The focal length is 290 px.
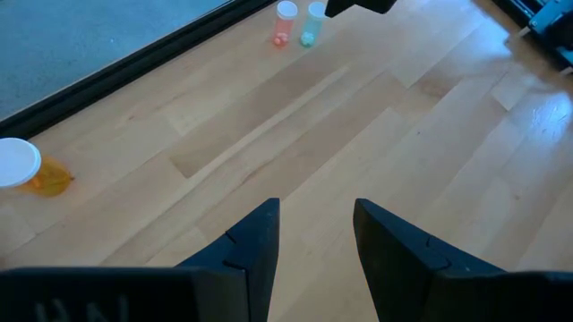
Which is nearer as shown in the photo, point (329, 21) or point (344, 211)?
point (344, 211)

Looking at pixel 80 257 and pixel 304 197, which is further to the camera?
pixel 304 197

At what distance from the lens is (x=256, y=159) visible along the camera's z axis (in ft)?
1.291

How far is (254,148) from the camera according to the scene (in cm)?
39.9

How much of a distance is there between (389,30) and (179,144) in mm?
396

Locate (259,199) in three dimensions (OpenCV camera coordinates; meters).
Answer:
(-0.038, 0.045, 0.373)

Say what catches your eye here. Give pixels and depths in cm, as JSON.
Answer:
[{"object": "orange bottle", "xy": [22, 167], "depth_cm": 26.4}]

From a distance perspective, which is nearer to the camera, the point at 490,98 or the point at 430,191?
the point at 430,191

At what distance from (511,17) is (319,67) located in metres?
0.444

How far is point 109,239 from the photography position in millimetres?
314

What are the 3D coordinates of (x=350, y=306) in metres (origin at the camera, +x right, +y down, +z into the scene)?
(0.074, 0.171, 0.348)

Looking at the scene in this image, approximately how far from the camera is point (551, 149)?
1.581 ft

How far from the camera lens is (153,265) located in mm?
315

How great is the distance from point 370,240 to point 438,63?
20.14 inches

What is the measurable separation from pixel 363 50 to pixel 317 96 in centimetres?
12.3

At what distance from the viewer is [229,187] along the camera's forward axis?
1.214 ft

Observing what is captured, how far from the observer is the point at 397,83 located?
463 mm

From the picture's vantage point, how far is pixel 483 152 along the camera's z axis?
0.450 meters
